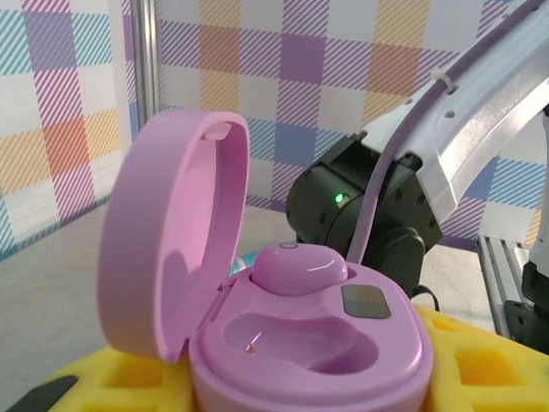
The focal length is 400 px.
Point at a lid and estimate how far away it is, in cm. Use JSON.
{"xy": [203, 208], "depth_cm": 9.0}
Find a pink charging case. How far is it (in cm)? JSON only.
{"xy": [307, 338], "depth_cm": 6.9}
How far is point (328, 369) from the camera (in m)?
0.064
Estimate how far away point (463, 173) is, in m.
0.231
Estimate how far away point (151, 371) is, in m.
0.067
